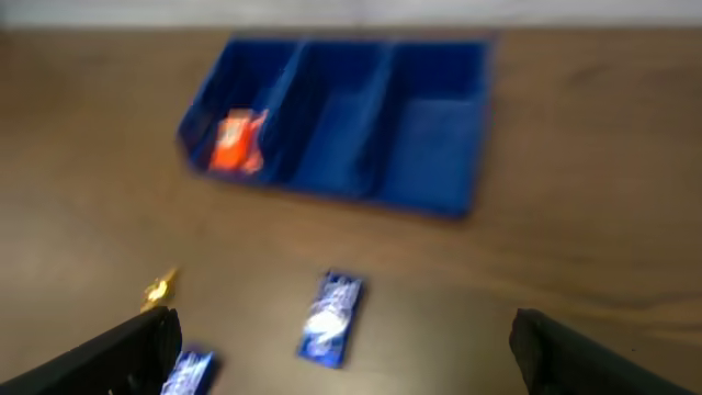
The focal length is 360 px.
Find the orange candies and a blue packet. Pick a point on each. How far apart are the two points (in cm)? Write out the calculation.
Orange candies: pixel (237, 145), depth ≈ 41.1 cm
Blue packet: pixel (332, 318), depth ≈ 30.6 cm
Gap in the image plane ≈ 20.0 cm
Depth gap = 41.1 − 30.6 = 10.5 cm
Total distance = √(gap in the image plane² + depth gap²) = √(20.0² + 10.5²) = 22.6 cm
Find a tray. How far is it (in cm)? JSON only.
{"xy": [440, 165], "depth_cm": 37.7}
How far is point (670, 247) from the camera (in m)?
0.298
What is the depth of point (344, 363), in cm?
31.2
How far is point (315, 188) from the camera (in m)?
0.374
